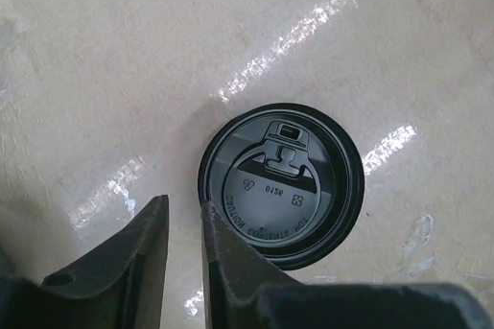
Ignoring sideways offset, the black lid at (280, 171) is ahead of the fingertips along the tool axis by 51 millimeters.
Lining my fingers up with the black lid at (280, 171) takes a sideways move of 52 millimeters to the right.
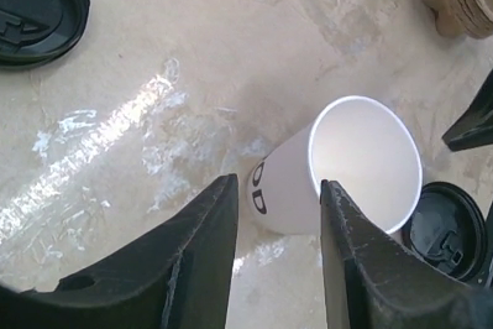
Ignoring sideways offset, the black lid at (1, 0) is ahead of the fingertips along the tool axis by 177 millimeters.
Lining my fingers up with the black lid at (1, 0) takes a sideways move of 185 millimeters to the left.
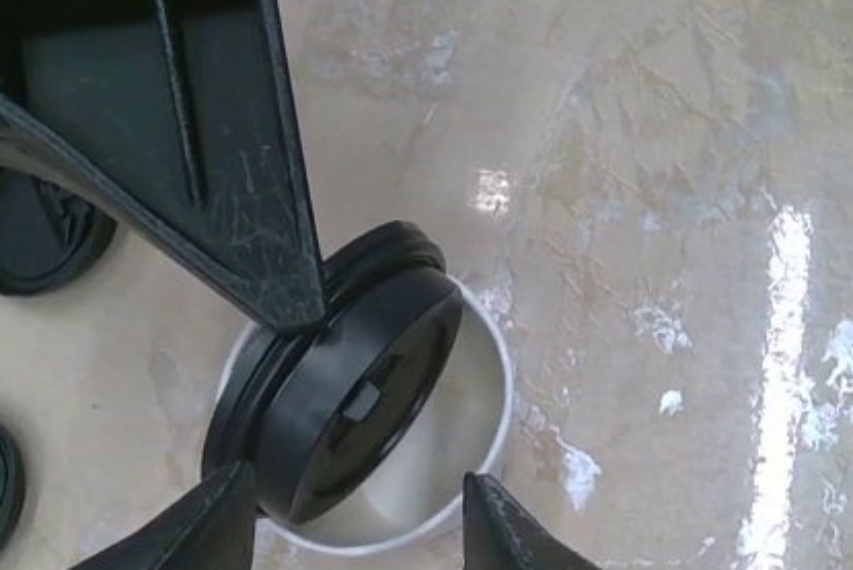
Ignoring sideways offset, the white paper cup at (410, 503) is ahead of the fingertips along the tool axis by 97 millimeters.
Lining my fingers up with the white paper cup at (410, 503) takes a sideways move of 12 millimeters to the right.
